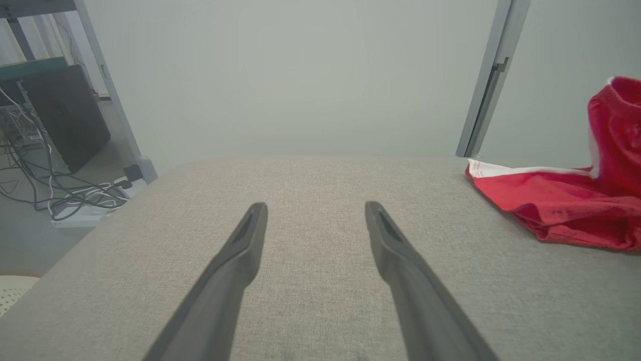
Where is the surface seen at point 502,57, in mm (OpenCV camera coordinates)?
(446, -333, 580)

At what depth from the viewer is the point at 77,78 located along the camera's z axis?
1373mm

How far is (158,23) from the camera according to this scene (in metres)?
0.548

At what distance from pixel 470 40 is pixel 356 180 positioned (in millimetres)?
498

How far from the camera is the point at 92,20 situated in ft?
1.775

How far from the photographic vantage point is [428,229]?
0.837 feet

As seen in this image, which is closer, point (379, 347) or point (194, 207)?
point (379, 347)

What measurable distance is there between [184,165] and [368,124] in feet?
1.512

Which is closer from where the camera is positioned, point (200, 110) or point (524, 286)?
point (524, 286)

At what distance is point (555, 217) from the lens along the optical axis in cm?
22.6

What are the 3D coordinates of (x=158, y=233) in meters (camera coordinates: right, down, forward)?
(-0.180, 0.045, 0.272)

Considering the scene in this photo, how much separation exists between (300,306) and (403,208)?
16.3 centimetres

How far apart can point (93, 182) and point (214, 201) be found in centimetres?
127.2

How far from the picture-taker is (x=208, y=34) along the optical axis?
56.2 centimetres

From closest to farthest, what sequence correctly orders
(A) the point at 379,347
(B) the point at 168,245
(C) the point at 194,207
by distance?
(A) the point at 379,347 → (B) the point at 168,245 → (C) the point at 194,207

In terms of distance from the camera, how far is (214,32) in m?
0.559

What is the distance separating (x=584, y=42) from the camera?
1.779ft
